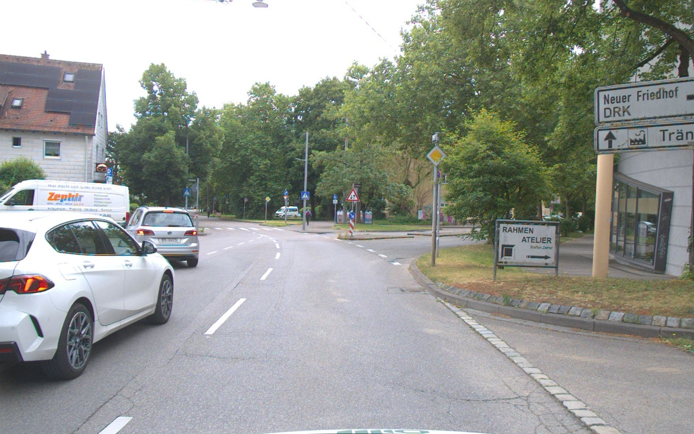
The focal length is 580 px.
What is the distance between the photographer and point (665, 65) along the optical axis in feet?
42.0

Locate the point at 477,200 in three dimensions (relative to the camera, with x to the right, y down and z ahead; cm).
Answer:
(307, -30, 1438)

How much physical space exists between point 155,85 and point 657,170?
138 ft

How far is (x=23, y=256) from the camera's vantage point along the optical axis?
15.7ft

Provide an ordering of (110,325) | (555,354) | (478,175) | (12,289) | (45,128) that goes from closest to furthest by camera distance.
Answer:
(12,289)
(110,325)
(555,354)
(478,175)
(45,128)

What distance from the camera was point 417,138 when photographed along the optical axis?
29.6 metres

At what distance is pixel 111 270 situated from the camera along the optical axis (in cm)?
603

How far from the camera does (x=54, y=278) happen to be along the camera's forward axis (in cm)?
493

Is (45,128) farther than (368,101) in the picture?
Yes

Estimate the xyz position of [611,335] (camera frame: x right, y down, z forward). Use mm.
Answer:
(3237, 1452, 7292)

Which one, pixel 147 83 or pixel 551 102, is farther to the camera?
pixel 147 83

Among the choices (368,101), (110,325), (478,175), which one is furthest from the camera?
(368,101)

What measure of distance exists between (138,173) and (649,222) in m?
40.5

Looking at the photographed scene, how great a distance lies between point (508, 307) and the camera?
883 cm

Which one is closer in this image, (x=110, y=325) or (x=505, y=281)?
(x=110, y=325)

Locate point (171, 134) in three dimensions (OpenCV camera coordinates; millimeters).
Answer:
(-14539, -6016, 46852)

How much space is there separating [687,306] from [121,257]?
725 cm

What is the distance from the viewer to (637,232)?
67.2 feet

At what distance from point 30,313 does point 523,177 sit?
38.5ft

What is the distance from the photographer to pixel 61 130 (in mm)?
41586

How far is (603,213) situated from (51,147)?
38.9 meters

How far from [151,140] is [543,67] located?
138ft

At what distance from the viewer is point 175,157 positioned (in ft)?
154
